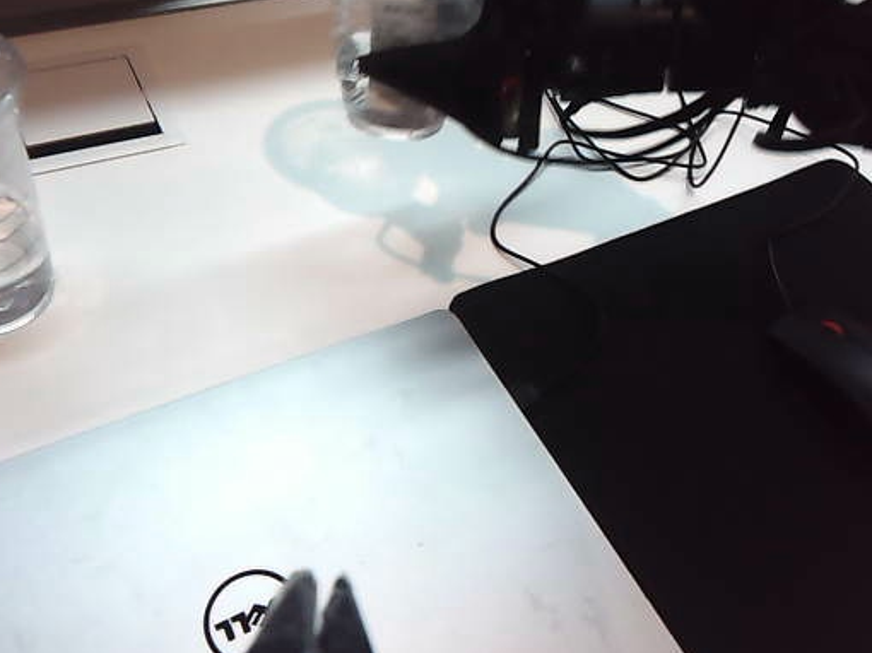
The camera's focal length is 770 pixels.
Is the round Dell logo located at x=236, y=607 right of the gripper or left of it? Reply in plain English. Pretty sure it's left.
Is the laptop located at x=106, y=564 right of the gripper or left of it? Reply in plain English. Pretty sure it's left.
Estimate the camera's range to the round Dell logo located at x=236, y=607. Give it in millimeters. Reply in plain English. It's about 332 mm away.
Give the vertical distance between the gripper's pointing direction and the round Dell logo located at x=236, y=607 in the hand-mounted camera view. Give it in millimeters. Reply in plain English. Target offset 199 mm down.
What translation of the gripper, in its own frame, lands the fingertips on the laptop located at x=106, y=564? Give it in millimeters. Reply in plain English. Move 118 mm left, 187 mm down and 173 mm forward.
